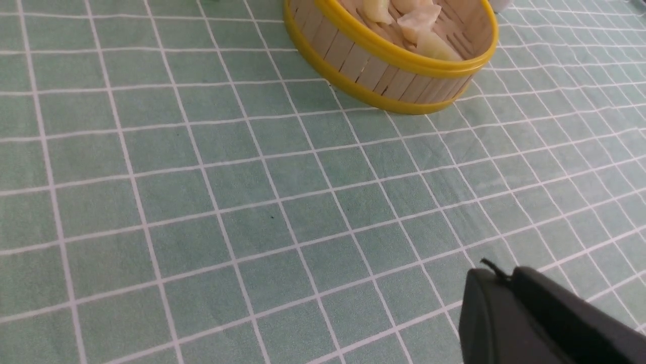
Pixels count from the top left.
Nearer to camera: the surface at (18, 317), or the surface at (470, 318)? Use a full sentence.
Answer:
Depth-wise, of the surface at (18, 317) and the surface at (470, 318), the nearer is the surface at (470, 318).
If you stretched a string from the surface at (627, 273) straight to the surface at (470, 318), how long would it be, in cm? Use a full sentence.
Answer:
The 3D distance between the surface at (627, 273) and the surface at (470, 318) comes to 43.4 cm.
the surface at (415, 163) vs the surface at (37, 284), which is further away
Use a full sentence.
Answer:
For the surface at (415, 163) versus the surface at (37, 284), the deeper object is the surface at (415, 163).
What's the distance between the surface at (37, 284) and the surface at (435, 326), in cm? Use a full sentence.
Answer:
The surface at (37, 284) and the surface at (435, 326) are 26.4 cm apart.
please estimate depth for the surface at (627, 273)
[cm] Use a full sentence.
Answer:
The distance between the lens and the surface at (627, 273) is 45.3 cm.
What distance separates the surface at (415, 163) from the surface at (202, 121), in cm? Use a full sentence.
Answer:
As the crow flies, the surface at (415, 163) to the surface at (202, 121) is 19.5 cm.
